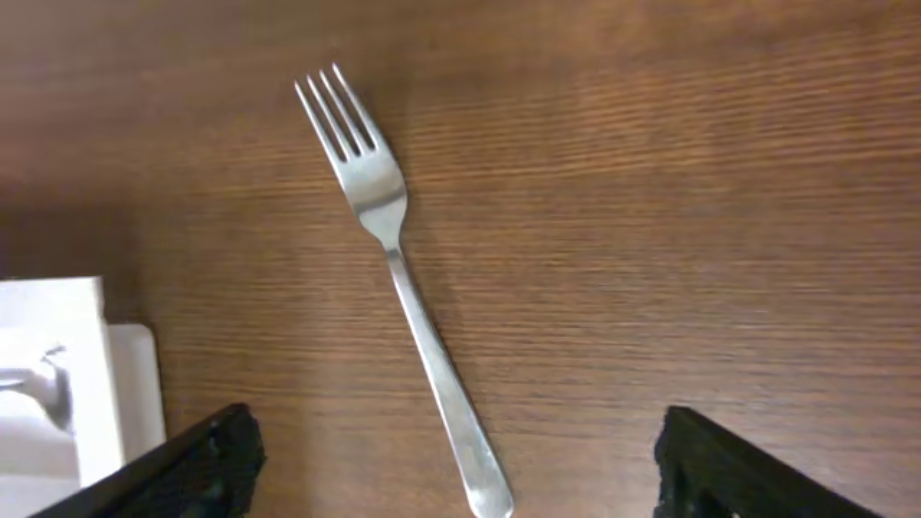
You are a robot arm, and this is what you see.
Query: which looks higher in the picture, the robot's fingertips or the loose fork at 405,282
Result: the loose fork at 405,282
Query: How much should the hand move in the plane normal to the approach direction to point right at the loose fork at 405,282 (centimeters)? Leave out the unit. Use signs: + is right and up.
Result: [-2.2, -2.1]
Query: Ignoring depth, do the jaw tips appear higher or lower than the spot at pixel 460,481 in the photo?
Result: higher
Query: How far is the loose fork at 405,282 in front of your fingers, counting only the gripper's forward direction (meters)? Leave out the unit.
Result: 0.103
